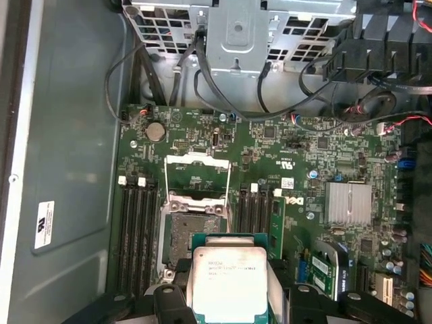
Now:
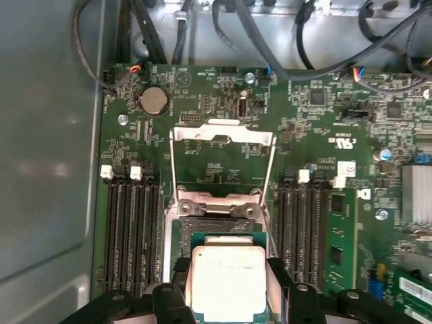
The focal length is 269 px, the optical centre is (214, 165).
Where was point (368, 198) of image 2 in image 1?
[302, 203]
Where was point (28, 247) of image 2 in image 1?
[77, 226]
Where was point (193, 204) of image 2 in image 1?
[180, 204]
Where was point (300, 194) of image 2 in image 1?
[253, 200]
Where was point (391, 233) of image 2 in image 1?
[316, 228]
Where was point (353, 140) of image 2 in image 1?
[293, 163]
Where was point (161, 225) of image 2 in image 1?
[158, 218]
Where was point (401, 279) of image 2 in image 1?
[313, 257]
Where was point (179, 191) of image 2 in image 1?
[170, 195]
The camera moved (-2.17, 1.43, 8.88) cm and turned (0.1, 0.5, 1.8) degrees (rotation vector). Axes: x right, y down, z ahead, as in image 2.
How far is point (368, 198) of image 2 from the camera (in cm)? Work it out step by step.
Same point in image 1: (302, 203)
Lens distortion: small
With the camera's turn undone = (302, 203) rotated by (-0.1, -0.5, -1.8) degrees = (301, 201)
Parallax in x = 301 − 368 = -67 px
Pixels from centre = 301 − 214 = 87 px
Depth = (focal length × move right − pixels from centre × move ahead) / parallax = (269 × (-2.17) − 87 × 8.88) / (-67) = (-583.73 − 772.56) / (-67) = -1356.29 / (-67) = 20.2 cm
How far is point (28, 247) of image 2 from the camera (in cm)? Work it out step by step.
Same point in image 1: (77, 226)
Lens distortion: small
With the camera's turn undone = (77, 226) rotated by (-0.1, -0.5, -1.8) degrees = (76, 231)
Parallax in x = 76 − 28 = 48 px
Pixels from centre = 76 − 214 = -138 px
Depth = (focal length × move right − pixels from centre × move ahead) / parallax = (269 × (-2.17) − (-138) × 8.88) / 48 = (-583.73 − (-1225.44)) / 48 = 641.71 / 48 = 13.4 cm
